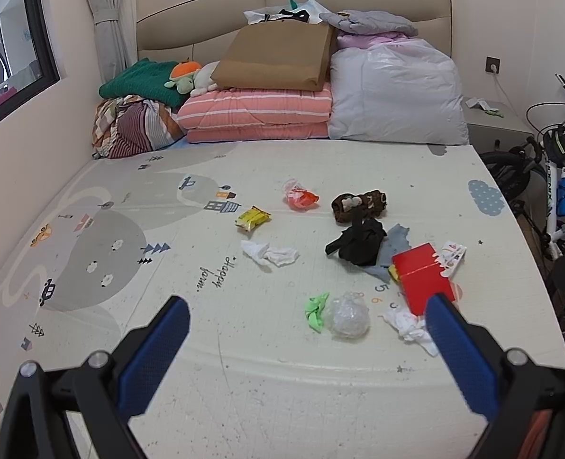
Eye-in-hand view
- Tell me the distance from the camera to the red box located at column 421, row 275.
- About 49.4 centimetres
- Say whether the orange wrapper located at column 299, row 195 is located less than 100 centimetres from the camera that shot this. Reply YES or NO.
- YES
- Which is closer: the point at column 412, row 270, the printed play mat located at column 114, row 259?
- The point at column 412, row 270
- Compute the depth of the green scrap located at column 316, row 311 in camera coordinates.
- About 51.0 centimetres
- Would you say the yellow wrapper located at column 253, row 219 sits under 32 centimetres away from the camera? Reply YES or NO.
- NO
